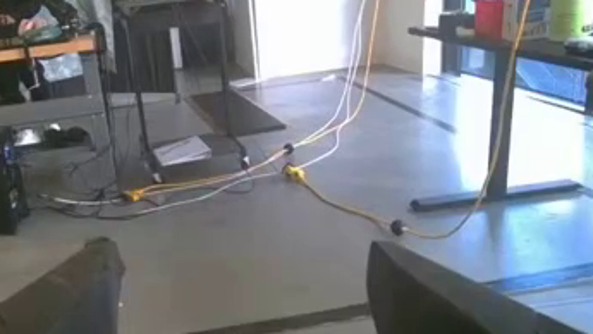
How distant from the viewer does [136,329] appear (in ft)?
6.059

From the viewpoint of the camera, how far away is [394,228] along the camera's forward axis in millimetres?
2456

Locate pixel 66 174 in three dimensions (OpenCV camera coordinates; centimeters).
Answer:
(-128.0, 4.1, 296.6)

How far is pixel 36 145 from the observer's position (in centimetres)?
288.1

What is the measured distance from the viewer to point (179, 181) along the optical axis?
3053 millimetres

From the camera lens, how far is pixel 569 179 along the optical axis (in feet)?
9.139

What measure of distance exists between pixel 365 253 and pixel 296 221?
40.8 cm

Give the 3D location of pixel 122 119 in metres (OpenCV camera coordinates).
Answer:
(-1.038, -0.284, 3.248)

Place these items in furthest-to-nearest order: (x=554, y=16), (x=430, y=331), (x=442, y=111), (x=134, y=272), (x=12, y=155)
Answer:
(x=442, y=111), (x=12, y=155), (x=134, y=272), (x=554, y=16), (x=430, y=331)

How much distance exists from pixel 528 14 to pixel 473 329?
6.684ft

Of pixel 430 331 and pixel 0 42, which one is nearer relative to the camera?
pixel 430 331

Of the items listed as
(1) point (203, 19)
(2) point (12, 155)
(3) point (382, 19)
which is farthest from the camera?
(3) point (382, 19)

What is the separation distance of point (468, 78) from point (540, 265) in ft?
9.887

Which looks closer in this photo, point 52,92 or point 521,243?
point 521,243

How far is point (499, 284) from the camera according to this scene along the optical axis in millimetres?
2031

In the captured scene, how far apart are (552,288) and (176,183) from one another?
1.851 metres

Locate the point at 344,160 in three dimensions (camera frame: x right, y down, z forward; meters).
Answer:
(0.256, -0.033, 3.280)

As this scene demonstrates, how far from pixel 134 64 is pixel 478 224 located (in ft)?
6.539

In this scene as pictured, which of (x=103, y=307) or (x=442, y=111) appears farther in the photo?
(x=442, y=111)

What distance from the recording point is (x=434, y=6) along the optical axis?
5.064 m

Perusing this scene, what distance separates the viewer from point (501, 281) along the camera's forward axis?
205.0cm

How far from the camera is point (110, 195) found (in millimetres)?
2942

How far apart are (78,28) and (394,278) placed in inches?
128.17
